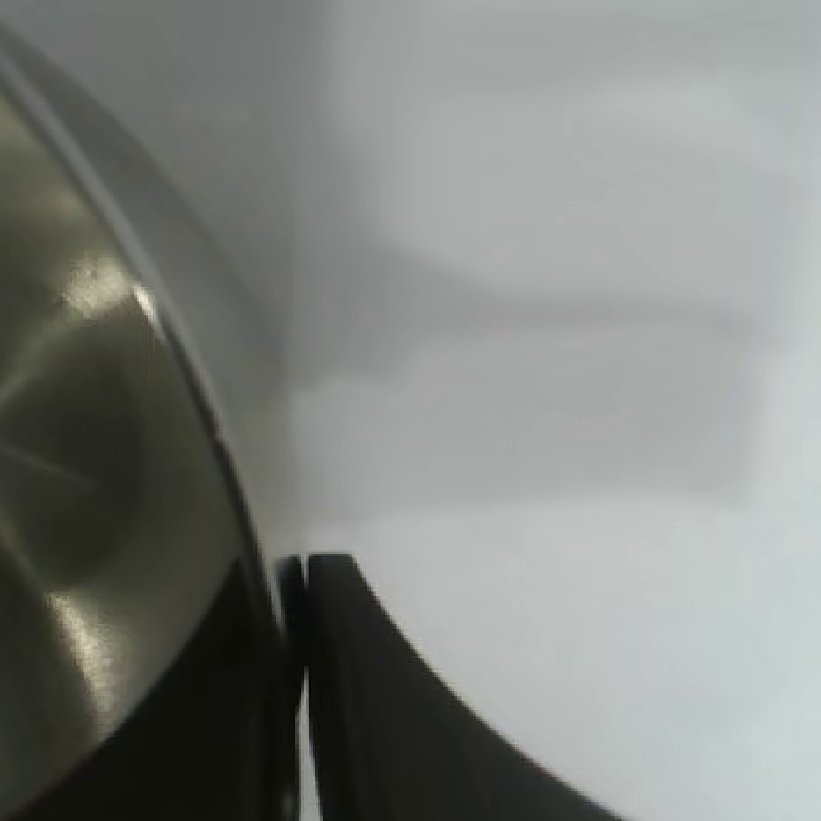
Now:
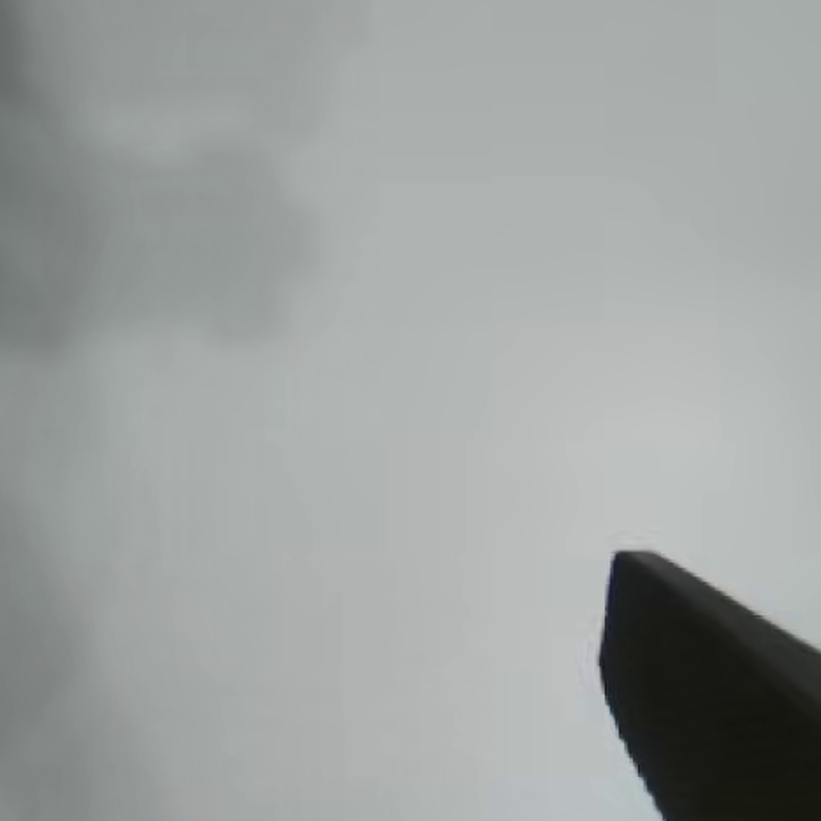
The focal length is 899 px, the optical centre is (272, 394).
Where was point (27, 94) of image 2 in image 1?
out of view
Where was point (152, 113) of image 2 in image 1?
out of view
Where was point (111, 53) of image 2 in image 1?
out of view
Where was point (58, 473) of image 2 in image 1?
[436, 472]
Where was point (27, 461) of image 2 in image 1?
[383, 446]
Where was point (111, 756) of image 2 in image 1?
out of view
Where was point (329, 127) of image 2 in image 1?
out of view
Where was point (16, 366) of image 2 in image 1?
[373, 282]
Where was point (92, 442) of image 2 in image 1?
[501, 422]
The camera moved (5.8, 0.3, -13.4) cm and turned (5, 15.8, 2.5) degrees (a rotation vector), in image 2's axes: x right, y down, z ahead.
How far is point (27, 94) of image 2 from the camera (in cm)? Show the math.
In image 1: out of view, so can't triangulate
Estimated depth ≈ 30.1 cm
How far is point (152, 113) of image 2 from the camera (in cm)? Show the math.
In image 1: out of view, so can't triangulate
Estimated depth ≈ 29.9 cm
